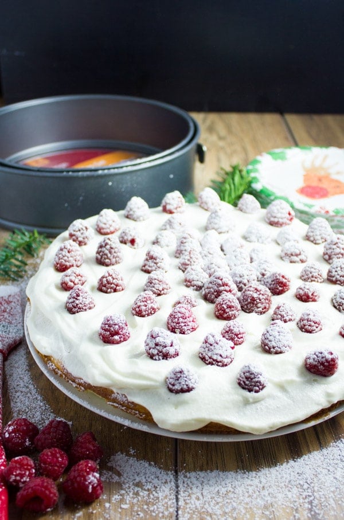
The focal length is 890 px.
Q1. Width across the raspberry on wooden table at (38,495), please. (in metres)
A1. about 0.021 m

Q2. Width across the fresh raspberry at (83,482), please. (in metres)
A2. about 0.021 m

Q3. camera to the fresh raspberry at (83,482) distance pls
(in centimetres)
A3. about 43.3 cm

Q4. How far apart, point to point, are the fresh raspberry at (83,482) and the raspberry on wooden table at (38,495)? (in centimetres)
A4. about 2.2 cm

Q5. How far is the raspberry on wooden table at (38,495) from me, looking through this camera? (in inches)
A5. about 16.8 in

